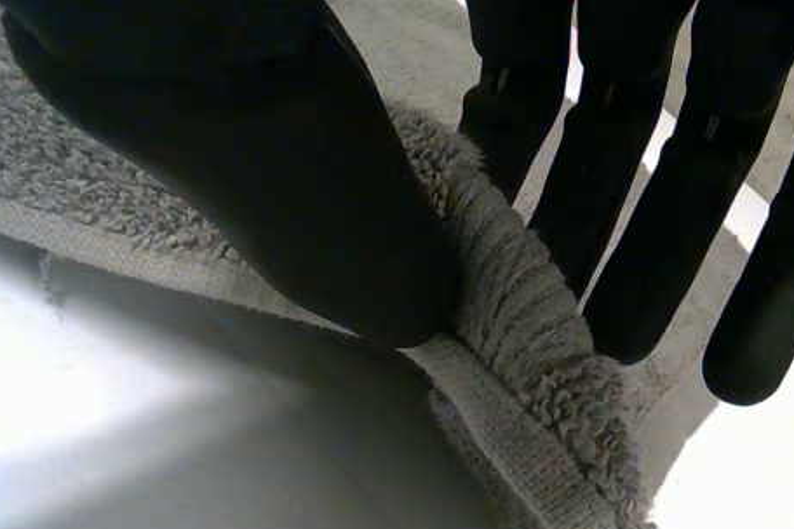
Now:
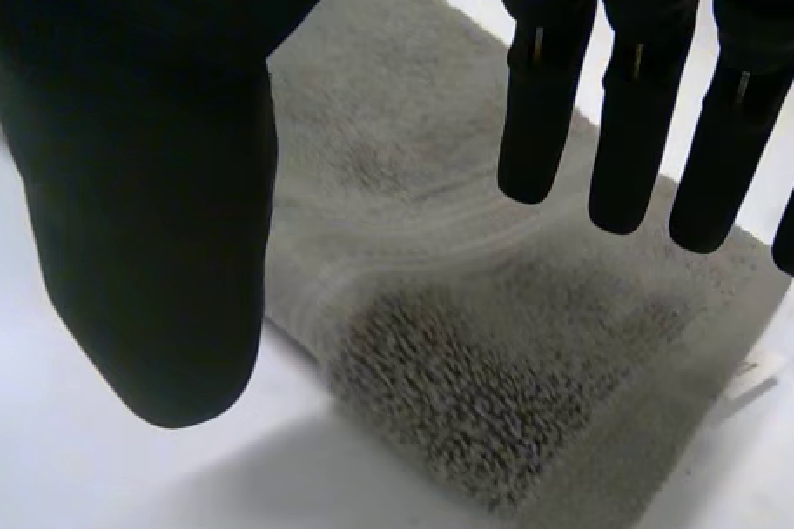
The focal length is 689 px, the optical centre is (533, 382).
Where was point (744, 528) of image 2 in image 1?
out of view
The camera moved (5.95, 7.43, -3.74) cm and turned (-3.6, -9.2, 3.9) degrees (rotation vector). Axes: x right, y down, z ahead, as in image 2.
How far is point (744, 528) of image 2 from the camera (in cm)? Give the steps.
In image 1: out of view, so can't triangulate
Depth ≈ 19.0 cm
